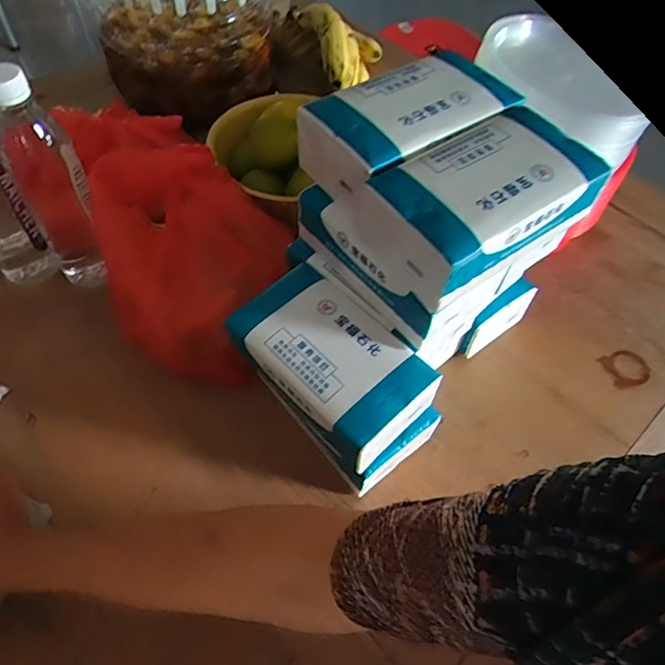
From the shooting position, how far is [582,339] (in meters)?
0.58

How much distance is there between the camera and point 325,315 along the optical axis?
0.43 m

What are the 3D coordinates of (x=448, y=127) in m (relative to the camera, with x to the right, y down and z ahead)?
(0.086, -0.151, 0.393)

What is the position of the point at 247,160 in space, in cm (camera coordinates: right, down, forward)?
(-9.5, -19.2, 59.5)

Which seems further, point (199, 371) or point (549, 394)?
point (549, 394)

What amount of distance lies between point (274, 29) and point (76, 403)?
64.0cm

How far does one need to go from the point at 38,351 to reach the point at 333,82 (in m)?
0.50

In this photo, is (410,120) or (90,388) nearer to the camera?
(410,120)

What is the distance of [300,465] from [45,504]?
214mm

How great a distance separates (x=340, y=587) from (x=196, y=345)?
26.8 cm

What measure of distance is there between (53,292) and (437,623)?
50.1cm

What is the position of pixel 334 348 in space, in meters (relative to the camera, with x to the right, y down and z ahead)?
(0.002, 0.012, 0.414)

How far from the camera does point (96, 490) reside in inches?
18.12

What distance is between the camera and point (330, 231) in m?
0.43

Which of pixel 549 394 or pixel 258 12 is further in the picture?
pixel 258 12

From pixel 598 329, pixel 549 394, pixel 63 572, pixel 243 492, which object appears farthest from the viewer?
pixel 598 329

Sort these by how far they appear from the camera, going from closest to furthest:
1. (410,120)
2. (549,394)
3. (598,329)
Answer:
(410,120)
(549,394)
(598,329)

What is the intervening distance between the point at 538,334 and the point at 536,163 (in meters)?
0.25

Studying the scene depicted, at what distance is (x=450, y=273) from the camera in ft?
1.09

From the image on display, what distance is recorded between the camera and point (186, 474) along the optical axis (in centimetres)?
47.1

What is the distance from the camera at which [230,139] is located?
58.6cm

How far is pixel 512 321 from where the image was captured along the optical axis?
1.848 feet

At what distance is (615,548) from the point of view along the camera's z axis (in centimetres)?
19.6
